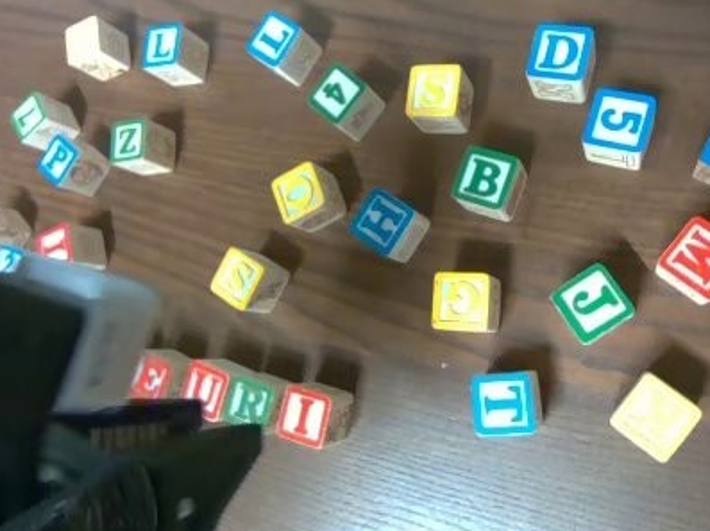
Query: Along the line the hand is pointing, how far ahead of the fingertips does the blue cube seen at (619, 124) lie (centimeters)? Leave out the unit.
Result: 22.3
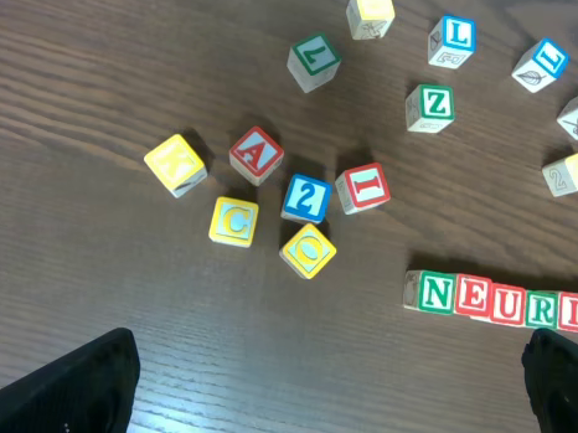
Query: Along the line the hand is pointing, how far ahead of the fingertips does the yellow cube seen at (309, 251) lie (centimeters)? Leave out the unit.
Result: 17.6
